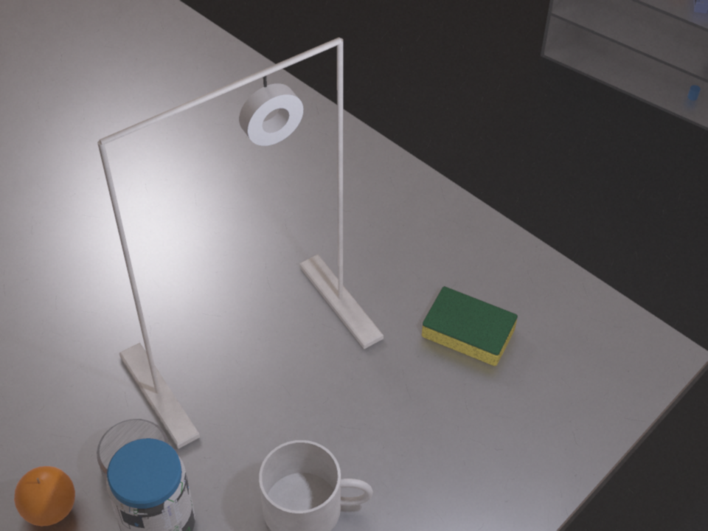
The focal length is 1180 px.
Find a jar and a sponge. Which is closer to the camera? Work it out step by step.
Jar: at (150, 487), depth ≈ 125.8 cm
Sponge: at (469, 325), depth ≈ 151.4 cm
Compare the depths: 125.8 < 151.4
Closer to the camera: jar
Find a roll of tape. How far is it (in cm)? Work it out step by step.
Location: (265, 105)
Edges: (246, 134), (294, 94)
Span in pixels = √((294 − 246)² + (134 − 94)²) = 62 px
Physical span ≈ 6.4 cm
Distance from the camera = focal length × physical span / span in pixels = 1180 × 6.4 / 62 = 121.8 cm
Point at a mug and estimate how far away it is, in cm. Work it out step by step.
Location: (304, 488)
Edges: (259, 485), (369, 485)
Span in pixels = 369 − 259 = 110 px
Physical span ≈ 12.9 cm
Distance from the camera = focal length × physical span / span in pixels = 1180 × 12.9 / 110 = 138.4 cm
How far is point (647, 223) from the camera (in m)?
2.570
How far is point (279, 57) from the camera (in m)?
2.889
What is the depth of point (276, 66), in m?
1.185
